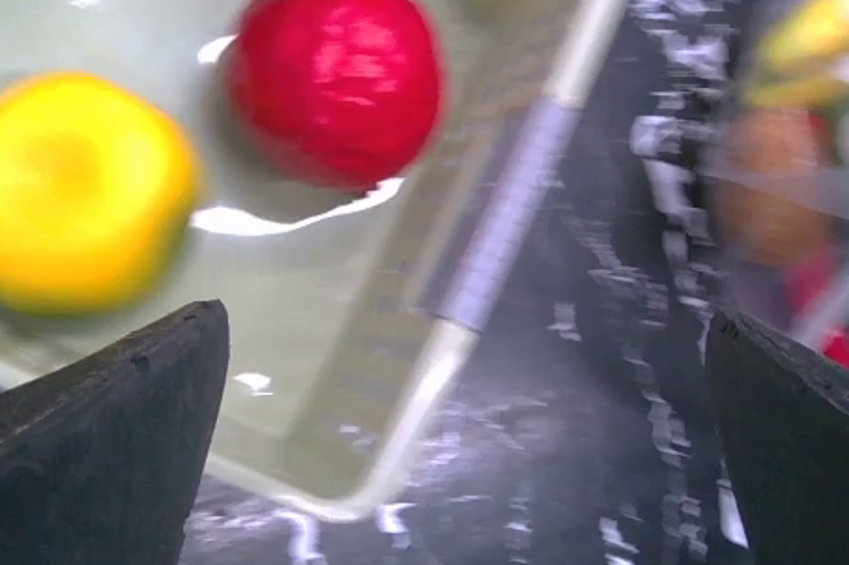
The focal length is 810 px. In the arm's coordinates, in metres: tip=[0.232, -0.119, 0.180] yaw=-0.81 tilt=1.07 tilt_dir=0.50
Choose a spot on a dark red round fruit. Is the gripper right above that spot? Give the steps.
Dark red round fruit: pixel (328, 60)
Where the gripper would land: (276, 326)
Offset right in the image ≈ -0.003 m
Offset up in the image ≈ 0.078 m
Image right, in the arm's axes = (cos(yaw), sin(yaw)) = (cos(-0.81), sin(-0.81)) = (0.689, -0.724)
Image up, in the arm's axes = (-sin(yaw), cos(yaw)) = (0.724, 0.689)
Move = offset right * image right + offset up * image up = -0.003 * (0.689, -0.724) + 0.078 * (0.724, 0.689) = (0.054, 0.056) m
New position = tip + move = (0.232, -0.119) + (0.054, 0.056) = (0.286, -0.063) m
Distance to move = sqrt(0.054^2 + 0.056^2) = 0.078 m
Lined up (within 0.02 m)? 0.078 >= 0.02, so no
